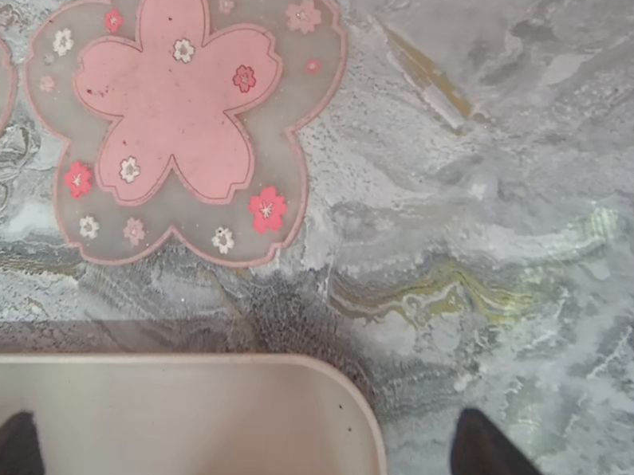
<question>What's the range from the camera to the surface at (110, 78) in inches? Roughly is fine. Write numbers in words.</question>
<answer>nine inches</answer>
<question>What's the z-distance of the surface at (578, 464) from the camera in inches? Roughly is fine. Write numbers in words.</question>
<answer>nine inches</answer>
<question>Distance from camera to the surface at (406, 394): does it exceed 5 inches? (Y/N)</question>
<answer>Y</answer>
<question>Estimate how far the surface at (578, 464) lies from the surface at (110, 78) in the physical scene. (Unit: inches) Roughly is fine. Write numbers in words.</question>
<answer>nine inches</answer>
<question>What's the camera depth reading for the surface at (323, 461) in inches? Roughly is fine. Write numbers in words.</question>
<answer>nine inches</answer>
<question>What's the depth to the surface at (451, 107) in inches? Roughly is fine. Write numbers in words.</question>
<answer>nine inches</answer>
